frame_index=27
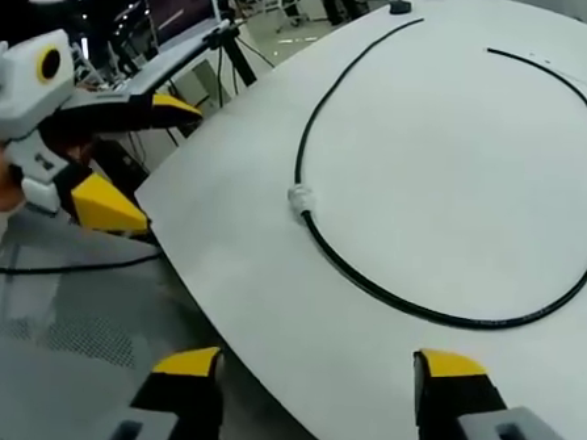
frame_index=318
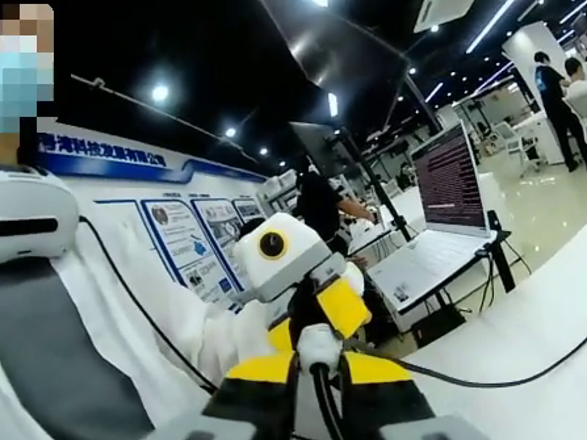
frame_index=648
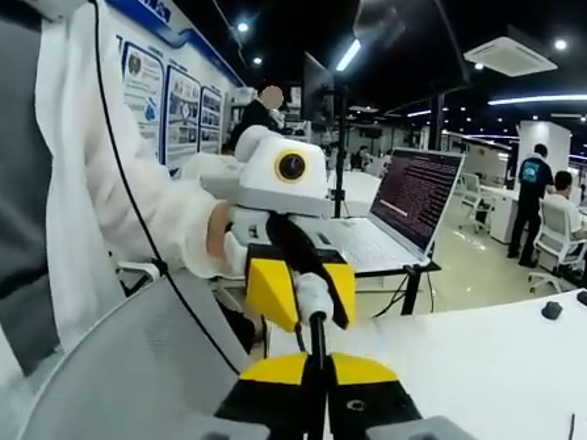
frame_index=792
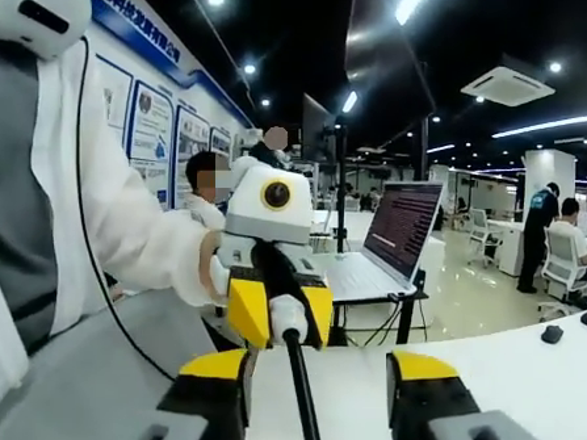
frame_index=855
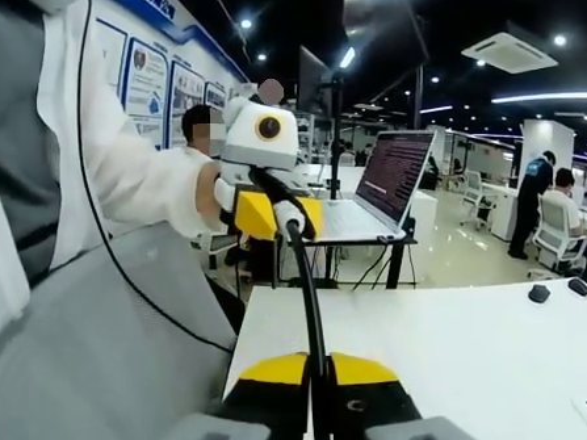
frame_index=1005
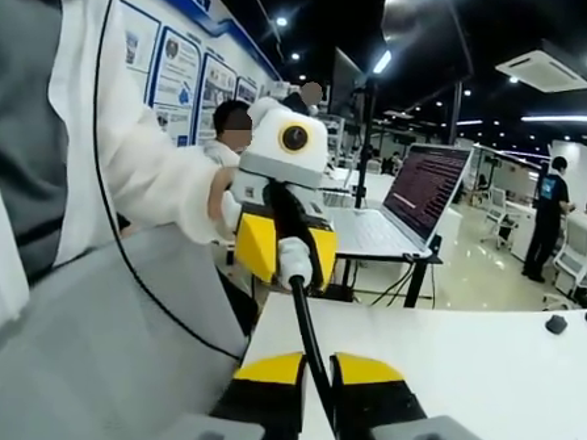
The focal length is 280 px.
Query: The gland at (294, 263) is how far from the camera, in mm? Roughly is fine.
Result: It's roughly 151 mm from the lens.
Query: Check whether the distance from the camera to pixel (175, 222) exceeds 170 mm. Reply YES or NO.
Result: YES
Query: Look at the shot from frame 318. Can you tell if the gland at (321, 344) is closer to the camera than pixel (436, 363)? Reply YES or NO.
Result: YES
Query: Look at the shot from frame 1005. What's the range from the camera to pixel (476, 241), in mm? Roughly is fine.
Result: Looks like 3828 mm.
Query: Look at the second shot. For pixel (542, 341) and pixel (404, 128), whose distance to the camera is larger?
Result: Pixel (404, 128) is deeper.
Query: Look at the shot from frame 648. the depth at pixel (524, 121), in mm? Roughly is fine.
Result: Looks like 4279 mm.
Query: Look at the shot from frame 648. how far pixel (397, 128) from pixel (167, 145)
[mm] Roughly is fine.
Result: Looks like 3764 mm.
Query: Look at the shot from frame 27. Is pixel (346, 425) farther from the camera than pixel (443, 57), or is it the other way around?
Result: It would be pixel (443, 57).
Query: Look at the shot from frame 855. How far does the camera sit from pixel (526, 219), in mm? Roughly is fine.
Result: The camera is 2533 mm from pixel (526, 219).
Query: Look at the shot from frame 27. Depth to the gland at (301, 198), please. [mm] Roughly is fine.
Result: About 255 mm.
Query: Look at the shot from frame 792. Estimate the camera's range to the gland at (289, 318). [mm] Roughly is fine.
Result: The camera is 139 mm from the gland at (289, 318).
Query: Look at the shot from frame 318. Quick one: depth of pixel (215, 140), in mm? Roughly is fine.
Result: I'd say 3893 mm.
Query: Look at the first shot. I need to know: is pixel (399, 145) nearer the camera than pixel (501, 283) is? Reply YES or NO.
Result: NO
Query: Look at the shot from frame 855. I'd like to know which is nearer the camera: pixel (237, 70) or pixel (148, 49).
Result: Pixel (148, 49) is closer to the camera.
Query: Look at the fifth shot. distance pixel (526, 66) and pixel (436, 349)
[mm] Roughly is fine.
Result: Just about 3793 mm.
